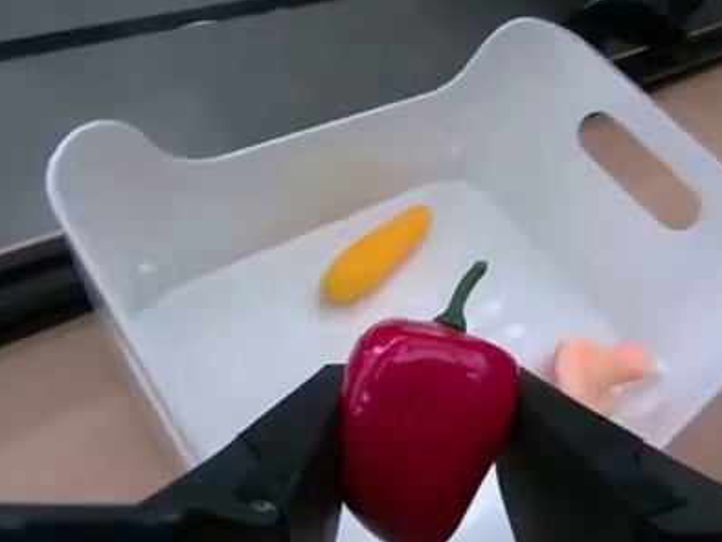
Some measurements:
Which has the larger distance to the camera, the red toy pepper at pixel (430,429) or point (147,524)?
The red toy pepper at pixel (430,429)
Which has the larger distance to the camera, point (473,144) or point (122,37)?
Point (122,37)
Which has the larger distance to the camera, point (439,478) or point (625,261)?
Point (625,261)
